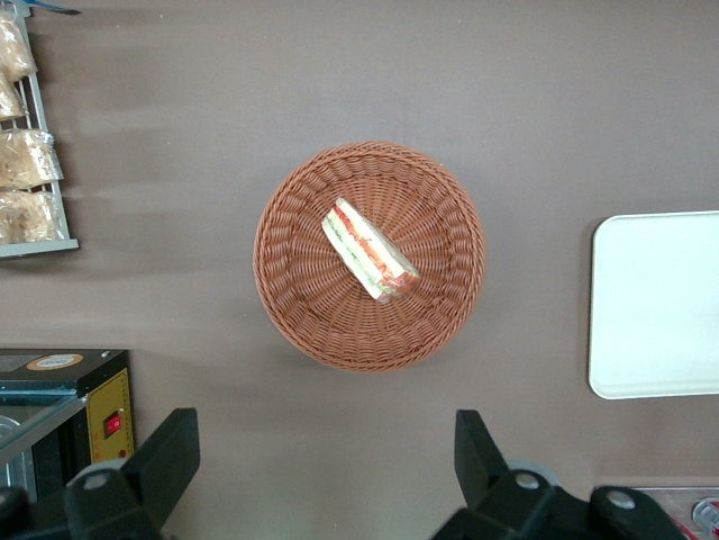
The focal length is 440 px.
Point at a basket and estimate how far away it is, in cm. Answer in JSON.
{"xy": [326, 304], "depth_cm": 60.7}
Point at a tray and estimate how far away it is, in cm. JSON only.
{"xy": [657, 305], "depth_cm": 61.7}
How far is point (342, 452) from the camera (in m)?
0.652
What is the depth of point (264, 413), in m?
0.642
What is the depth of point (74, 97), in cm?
57.5
